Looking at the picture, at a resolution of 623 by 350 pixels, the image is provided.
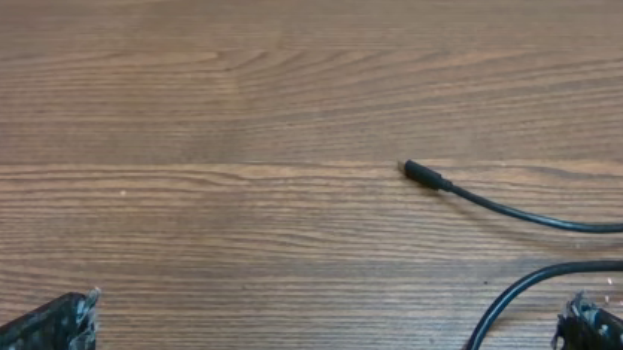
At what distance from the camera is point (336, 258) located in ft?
0.85

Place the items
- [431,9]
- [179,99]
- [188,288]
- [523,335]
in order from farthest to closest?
1. [431,9]
2. [179,99]
3. [188,288]
4. [523,335]

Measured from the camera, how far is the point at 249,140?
32.2 cm

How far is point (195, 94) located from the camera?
0.36 meters

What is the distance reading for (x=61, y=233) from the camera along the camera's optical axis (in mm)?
280

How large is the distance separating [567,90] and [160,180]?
0.29 meters

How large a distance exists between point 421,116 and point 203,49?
186 mm

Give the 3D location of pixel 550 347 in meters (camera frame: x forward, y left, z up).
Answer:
(0.223, -0.111, -0.081)

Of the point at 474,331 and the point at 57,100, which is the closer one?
the point at 474,331

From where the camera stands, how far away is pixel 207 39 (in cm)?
40.3

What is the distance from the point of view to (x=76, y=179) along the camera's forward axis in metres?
0.31

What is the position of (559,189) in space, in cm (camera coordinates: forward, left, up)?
(28.2, -14.8, -0.9)

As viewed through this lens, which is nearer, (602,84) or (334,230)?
(334,230)

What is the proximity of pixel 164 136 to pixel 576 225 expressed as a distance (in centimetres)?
25.8

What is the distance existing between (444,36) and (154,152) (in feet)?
0.81

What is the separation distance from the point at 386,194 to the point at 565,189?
0.11m

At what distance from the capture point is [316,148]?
0.31 m

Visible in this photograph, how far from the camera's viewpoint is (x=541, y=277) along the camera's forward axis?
9.55 inches

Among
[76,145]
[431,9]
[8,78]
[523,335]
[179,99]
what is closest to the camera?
[523,335]

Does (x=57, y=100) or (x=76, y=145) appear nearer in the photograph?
(x=76, y=145)

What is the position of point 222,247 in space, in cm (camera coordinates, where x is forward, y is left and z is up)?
(26.8, 4.8, -3.9)

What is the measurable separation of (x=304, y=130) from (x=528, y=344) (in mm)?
184

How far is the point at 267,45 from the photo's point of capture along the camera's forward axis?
395 millimetres
